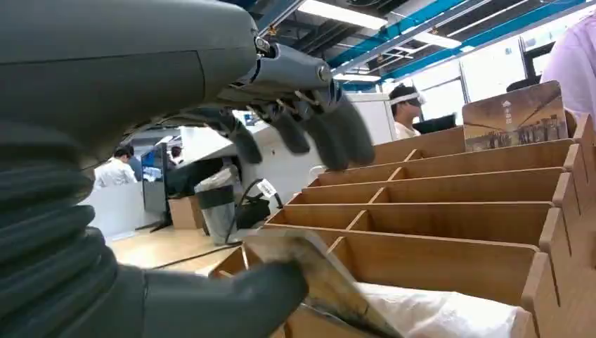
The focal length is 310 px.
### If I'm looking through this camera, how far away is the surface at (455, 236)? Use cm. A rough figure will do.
16 centimeters

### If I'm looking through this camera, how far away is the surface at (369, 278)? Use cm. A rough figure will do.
17 centimeters

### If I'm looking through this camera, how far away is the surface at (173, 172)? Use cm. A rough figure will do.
122 centimeters

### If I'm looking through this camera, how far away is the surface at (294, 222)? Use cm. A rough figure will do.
25 centimeters

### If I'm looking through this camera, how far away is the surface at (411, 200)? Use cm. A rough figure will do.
20 centimeters

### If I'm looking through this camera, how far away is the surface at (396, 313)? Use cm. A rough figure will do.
13 centimeters

